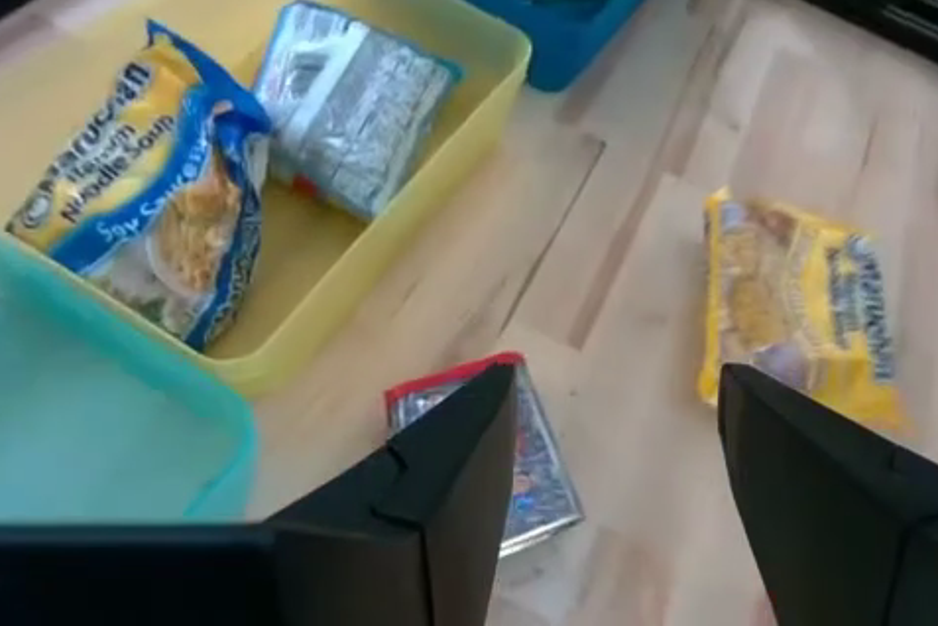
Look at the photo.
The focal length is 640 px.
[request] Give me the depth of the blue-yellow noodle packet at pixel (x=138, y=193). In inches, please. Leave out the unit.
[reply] 11.4
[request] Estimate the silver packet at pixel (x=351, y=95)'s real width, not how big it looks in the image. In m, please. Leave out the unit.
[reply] 0.099
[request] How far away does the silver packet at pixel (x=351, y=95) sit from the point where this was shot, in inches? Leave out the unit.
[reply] 13.6
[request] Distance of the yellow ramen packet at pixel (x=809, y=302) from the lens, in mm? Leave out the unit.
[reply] 362
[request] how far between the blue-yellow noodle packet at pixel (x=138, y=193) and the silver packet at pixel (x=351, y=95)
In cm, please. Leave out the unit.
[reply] 11.4
